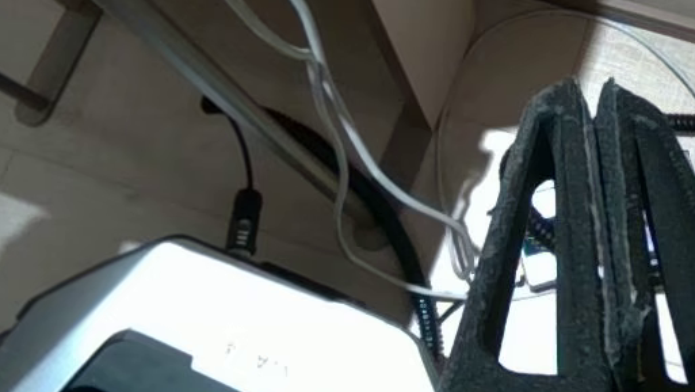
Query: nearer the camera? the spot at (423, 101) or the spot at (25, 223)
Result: the spot at (423, 101)
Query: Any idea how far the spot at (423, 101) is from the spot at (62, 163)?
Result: 53.9cm
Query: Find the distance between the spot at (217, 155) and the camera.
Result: 125.6cm
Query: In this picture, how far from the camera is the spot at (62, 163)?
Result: 131.6cm
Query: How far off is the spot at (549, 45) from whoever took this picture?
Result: 116.1cm
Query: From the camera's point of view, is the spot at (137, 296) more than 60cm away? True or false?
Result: true
